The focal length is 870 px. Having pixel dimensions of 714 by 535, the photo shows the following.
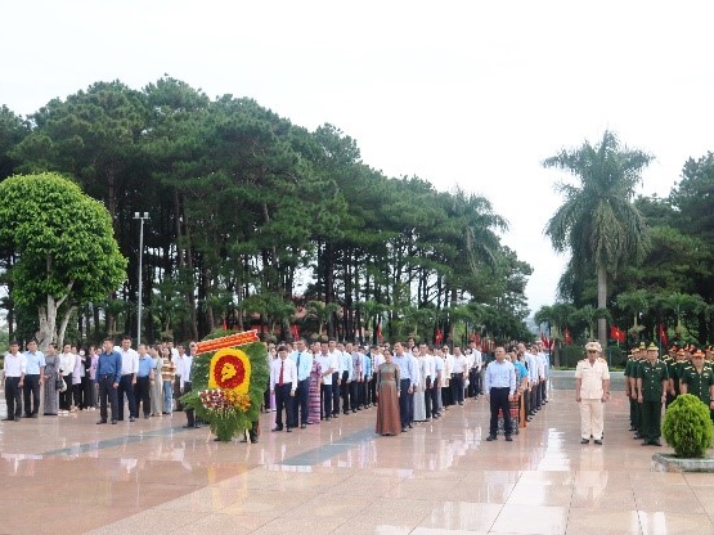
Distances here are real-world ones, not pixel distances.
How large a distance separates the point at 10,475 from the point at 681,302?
37914mm

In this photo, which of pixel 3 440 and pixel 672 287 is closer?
pixel 3 440

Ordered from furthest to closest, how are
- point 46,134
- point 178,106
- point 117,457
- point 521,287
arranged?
point 521,287, point 178,106, point 46,134, point 117,457

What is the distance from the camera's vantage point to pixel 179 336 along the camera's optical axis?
49.0m

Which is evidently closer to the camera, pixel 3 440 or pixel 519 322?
pixel 3 440

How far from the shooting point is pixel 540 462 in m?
11.8

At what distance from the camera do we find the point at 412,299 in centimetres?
5253

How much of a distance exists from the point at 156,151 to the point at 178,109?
9785mm

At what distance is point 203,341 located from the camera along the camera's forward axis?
14137mm

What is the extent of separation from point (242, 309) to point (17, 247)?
1012 centimetres

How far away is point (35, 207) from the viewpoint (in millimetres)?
36346

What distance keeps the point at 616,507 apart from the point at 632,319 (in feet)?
138

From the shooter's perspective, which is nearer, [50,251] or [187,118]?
[50,251]

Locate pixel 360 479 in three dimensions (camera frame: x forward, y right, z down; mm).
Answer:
(10213, 46, 2481)

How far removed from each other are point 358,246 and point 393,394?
35.4 meters

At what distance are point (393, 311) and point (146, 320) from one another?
47.9 ft

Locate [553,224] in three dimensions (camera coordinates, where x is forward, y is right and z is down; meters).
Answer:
(45.29, 10.29, -2.25)

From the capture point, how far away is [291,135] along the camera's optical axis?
1666 inches

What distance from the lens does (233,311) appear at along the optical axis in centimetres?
4674

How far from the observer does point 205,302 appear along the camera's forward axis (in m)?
42.4

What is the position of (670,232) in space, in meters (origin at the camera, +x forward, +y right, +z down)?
(47.77, 17.36, -1.96)

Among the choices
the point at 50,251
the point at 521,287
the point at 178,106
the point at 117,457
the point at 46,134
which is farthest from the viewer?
the point at 521,287

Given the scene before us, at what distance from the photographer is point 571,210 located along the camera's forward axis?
4495 centimetres
